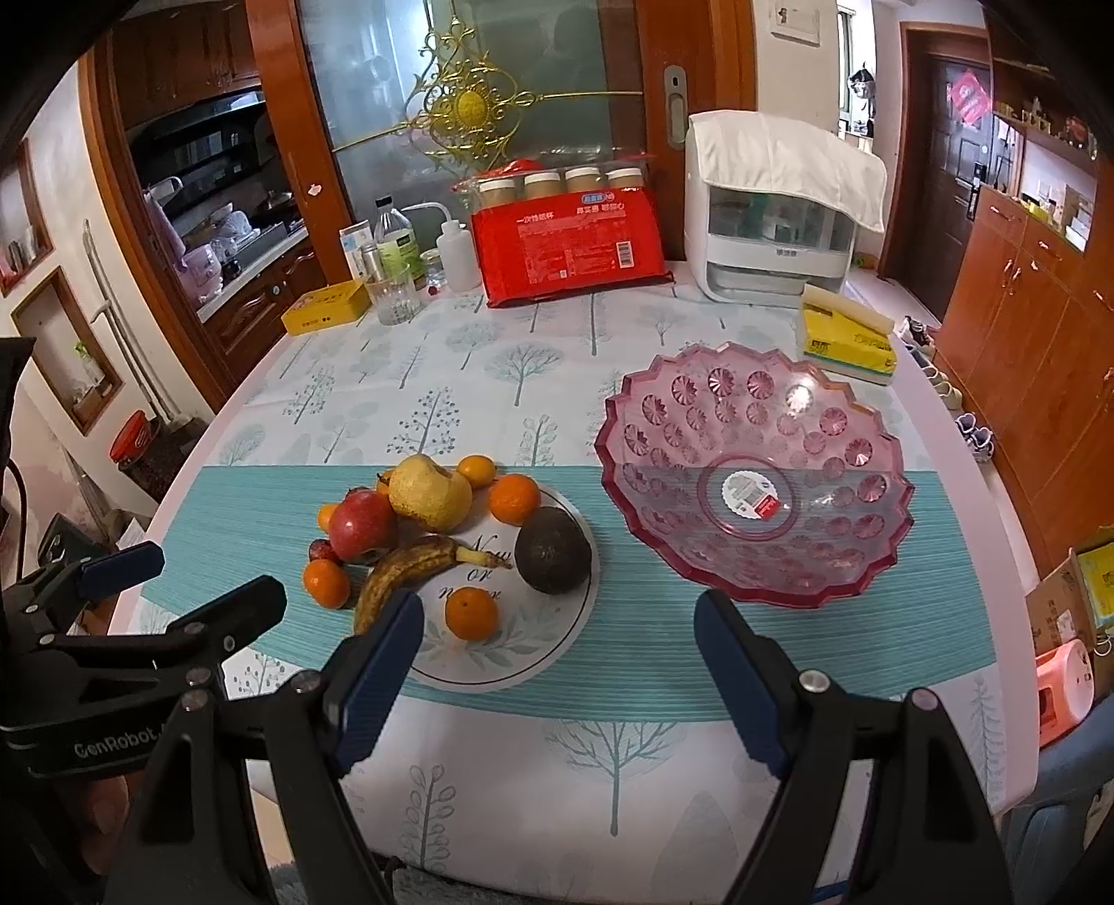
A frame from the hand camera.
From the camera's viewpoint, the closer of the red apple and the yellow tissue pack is the red apple.
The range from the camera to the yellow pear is 33cm.
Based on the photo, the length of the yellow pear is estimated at 7cm.
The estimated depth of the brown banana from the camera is 32cm.
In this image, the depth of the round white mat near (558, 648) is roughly 30cm.
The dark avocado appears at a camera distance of 29cm.
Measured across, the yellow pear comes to 5cm.
